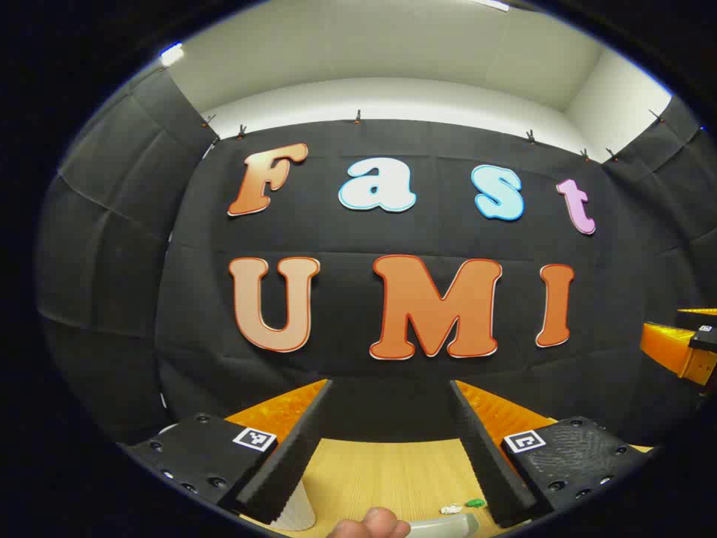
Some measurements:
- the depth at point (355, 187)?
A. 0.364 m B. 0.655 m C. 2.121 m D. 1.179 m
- B
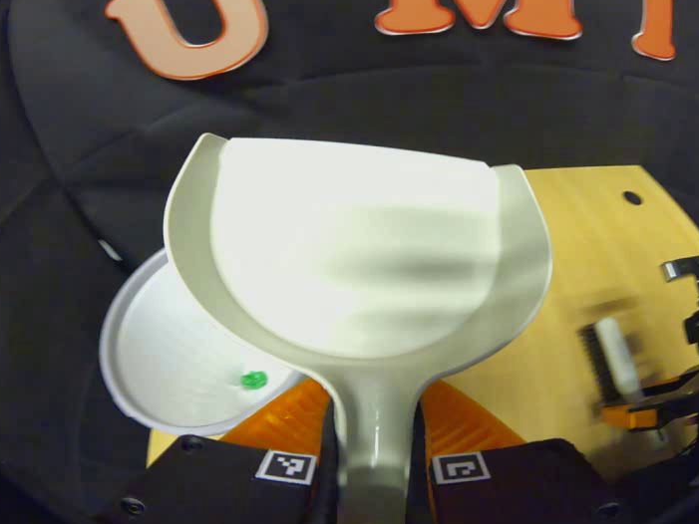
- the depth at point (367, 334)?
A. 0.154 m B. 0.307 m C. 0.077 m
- A
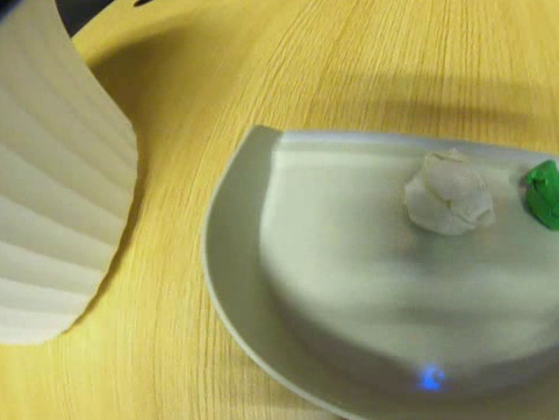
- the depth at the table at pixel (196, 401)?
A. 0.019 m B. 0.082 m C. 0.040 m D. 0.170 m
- D
